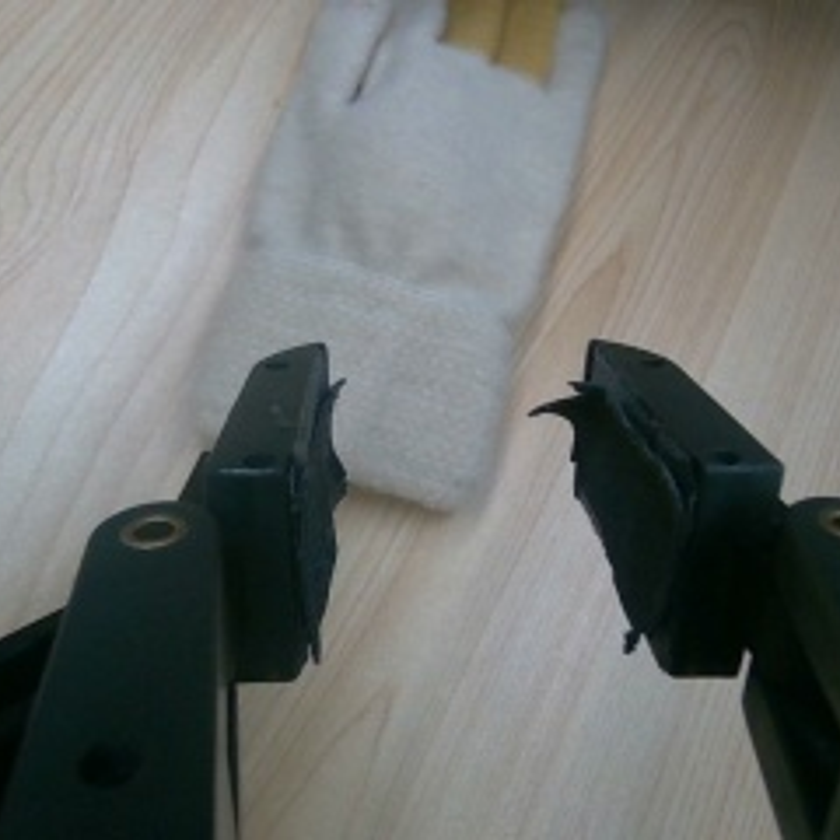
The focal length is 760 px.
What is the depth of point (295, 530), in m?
0.082
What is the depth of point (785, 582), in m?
0.074
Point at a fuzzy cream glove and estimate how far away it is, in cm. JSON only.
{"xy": [418, 166], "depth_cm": 23.1}
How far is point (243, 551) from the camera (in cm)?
8.2
